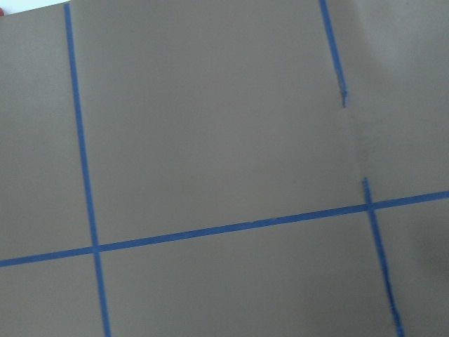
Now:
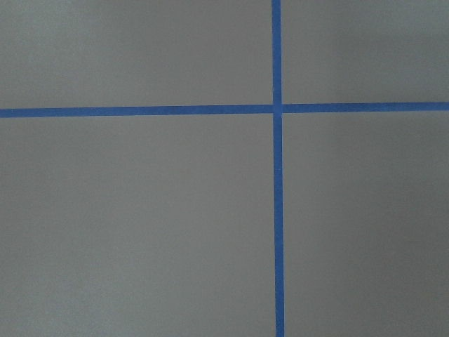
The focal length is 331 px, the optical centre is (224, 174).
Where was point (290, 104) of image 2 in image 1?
[153, 236]
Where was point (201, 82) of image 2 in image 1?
[86, 231]
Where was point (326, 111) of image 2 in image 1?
[181, 237]
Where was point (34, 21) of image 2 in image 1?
out of view
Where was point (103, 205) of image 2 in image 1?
out of view
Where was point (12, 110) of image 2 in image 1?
out of view
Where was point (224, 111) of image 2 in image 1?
[106, 250]
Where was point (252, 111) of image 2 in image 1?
[126, 247]
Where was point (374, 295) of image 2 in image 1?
out of view
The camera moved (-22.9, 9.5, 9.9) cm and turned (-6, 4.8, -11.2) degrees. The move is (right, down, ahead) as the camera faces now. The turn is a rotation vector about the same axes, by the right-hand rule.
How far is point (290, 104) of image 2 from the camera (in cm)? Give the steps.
Match in image 1: (153, 236)
Lens distortion: small
With the camera's turn undone = (153, 236) rotated by (6, -4.8, 11.2) degrees = (117, 184)
Parallax in x = 117 - 290 = -173 px
Pixels from centre = 117 - 224 = -107 px
Depth = (focal length · move right - pixels from centre · move ahead) / parallax = (331 · (-22.9) - (-107) · 9.9) / (-173) = (-7579.9 - (-1059.3)) / (-173) = -6520.6 / (-173) = 37.7 cm
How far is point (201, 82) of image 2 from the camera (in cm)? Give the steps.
Match in image 1: (86, 231)
Lens distortion: small
With the camera's turn undone = (86, 231) rotated by (6, -4.8, 11.2) degrees = (48, 166)
Parallax in x = 48 - 201 = -153 px
Pixels from centre = 48 - 224 = -176 px
Depth = (focal length · move right - pixels from centre · move ahead) / parallax = (331 · (-22.9) - (-176) · 9.9) / (-153) = (-7579.9 - (-1742.4)) / (-153) = -5837.5 / (-153) = 38.2 cm
